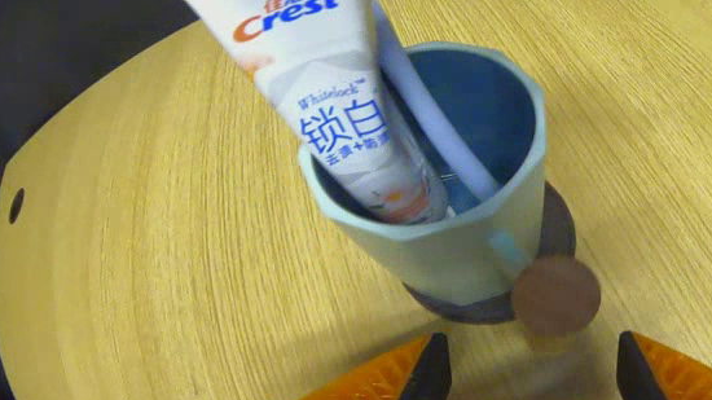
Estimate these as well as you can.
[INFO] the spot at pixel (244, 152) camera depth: 324 mm.
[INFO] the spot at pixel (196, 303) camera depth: 273 mm.
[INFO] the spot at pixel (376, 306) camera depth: 223 mm.
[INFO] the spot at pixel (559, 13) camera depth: 279 mm.
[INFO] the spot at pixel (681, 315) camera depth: 151 mm.
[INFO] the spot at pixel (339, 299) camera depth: 233 mm.
